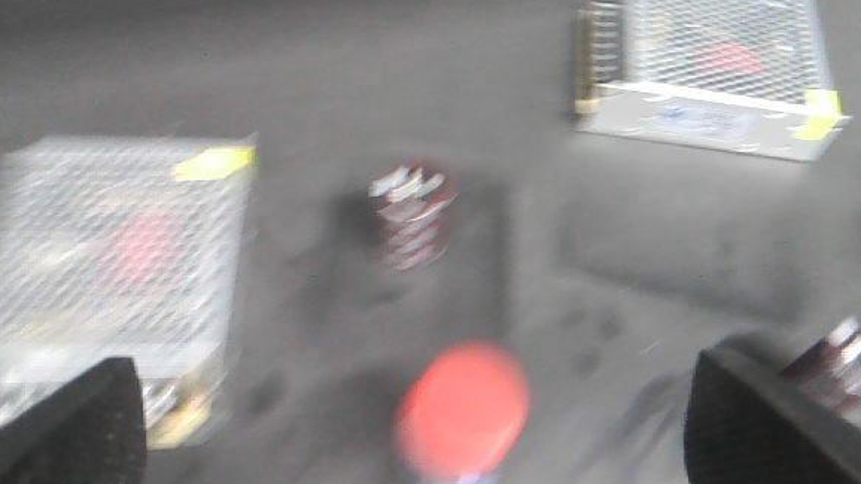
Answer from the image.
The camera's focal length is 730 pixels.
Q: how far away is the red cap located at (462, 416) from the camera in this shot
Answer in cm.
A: 25 centimetres
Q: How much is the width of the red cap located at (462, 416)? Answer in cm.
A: 4 centimetres
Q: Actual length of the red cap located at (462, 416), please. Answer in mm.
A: 69 millimetres
